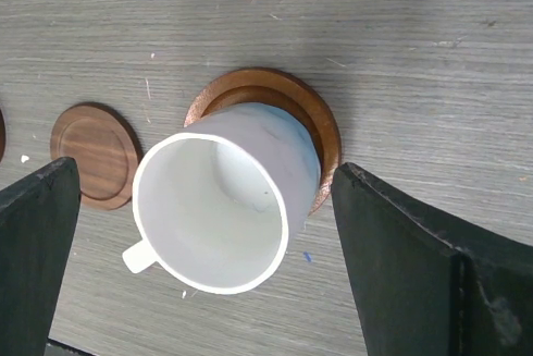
how far ahead along the gripper direction is the white mug at column 227, row 178
[cm]
9.6 cm
Lateral shift needed to align the end effector with the white mug at column 227, row 178 in cm?
right 1.3 cm
